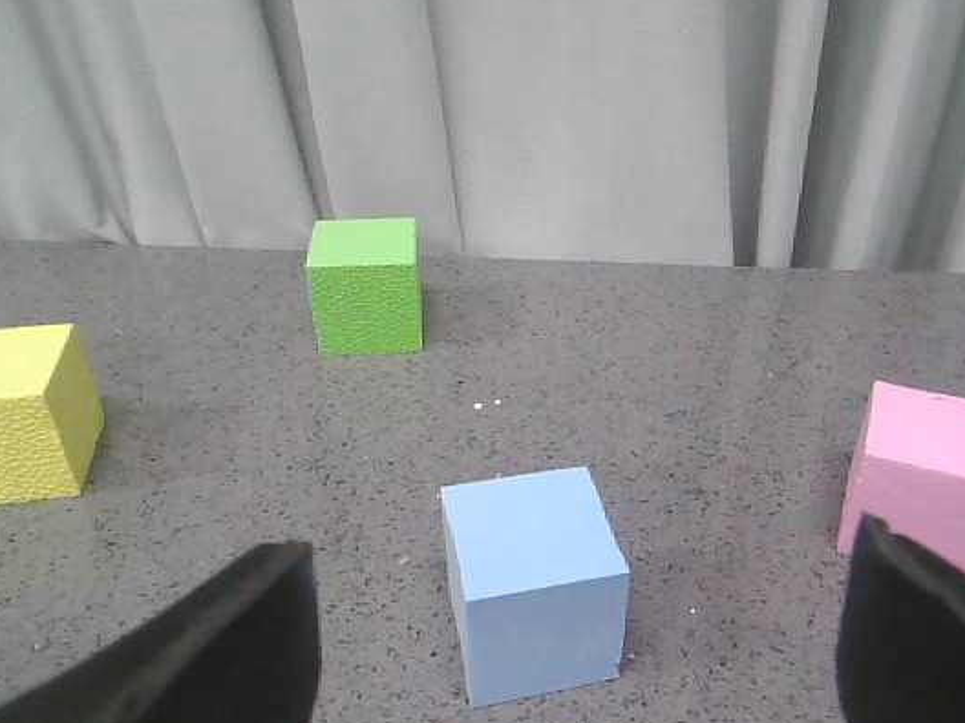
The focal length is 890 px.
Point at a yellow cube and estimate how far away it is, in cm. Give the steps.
Position in the image: (46, 398)
Opposite edges: (47, 325), (47, 497)
Size in the image = 497 − 325 = 172 px
Real size ≈ 8.3 cm
Distance = focal length × real size / size in the image = 890 × 8.3 / 172 = 42.9 cm
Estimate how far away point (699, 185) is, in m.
0.617
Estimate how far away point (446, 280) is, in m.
0.618
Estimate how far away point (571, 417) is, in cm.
49.4
